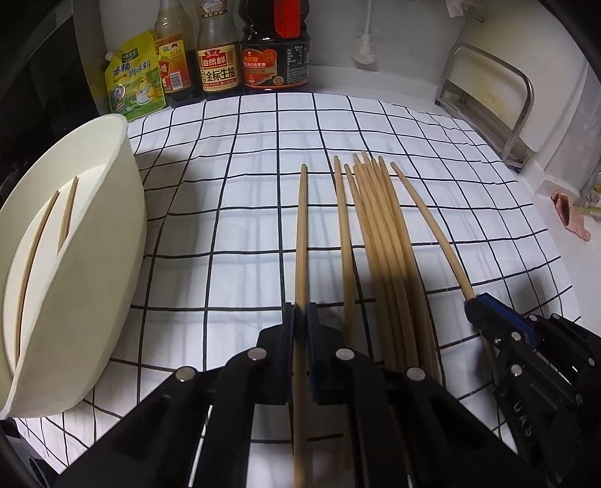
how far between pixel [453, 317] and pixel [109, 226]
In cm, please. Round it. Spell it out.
twenty-two centimetres

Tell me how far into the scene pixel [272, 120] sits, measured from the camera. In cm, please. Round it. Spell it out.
twenty-four centimetres

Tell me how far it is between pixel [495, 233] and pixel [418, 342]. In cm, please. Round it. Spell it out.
fifteen centimetres

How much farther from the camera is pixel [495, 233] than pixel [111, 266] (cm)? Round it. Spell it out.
eight centimetres

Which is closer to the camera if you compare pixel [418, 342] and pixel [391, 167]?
pixel [418, 342]

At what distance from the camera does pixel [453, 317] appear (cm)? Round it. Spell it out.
thirteen centimetres

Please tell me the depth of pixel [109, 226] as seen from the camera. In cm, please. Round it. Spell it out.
nine centimetres

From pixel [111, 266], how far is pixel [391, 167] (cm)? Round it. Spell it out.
twenty-four centimetres

